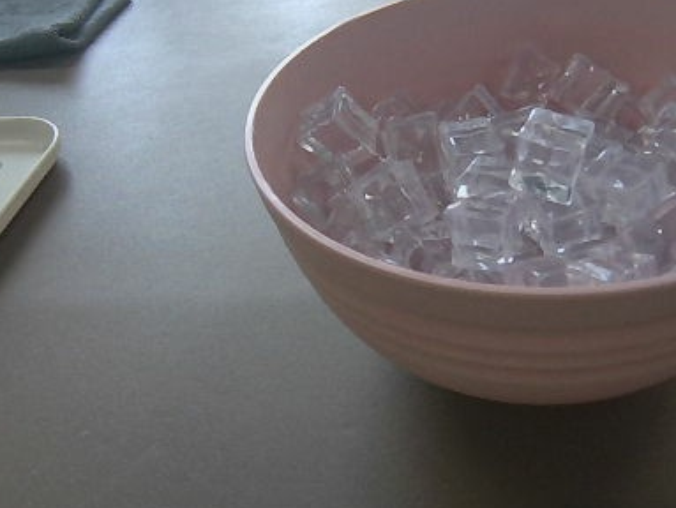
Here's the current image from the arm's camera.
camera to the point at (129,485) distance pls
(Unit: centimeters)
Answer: 29.7
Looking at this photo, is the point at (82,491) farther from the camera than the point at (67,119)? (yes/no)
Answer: no
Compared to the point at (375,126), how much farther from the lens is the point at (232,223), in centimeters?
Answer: 8.1
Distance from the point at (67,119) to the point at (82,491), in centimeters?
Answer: 28.5
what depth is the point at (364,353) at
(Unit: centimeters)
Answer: 33.0
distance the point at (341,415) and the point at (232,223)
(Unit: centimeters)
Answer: 13.9
